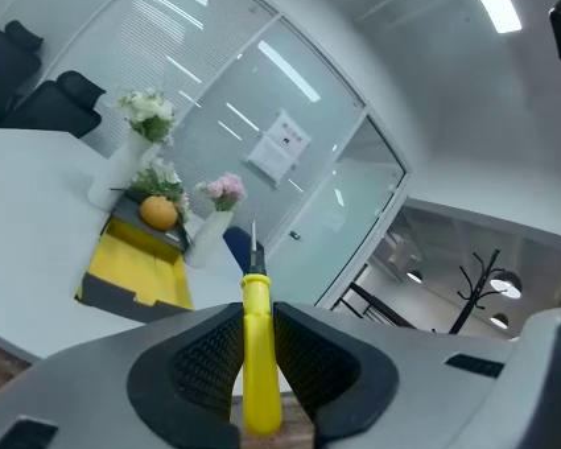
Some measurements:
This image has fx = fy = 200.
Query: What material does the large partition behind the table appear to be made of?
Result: Glass panels
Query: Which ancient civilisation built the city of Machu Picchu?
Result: The Inca civilisation
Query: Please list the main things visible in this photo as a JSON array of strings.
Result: ["gripper fingers", "yellow tool with a thin metal tip", "white table", "box with a yellow interior", "round orange fruit", "white vases", "flowers", "black chairs", "glass partition", "paper notices", "coat stand", "ceiling lights"]
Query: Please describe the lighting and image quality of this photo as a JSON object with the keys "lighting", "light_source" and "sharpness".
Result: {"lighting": "bright indoor lighting", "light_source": "ceiling lights", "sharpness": "somewhat soft"}
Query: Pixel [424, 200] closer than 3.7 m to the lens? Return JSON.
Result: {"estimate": true}
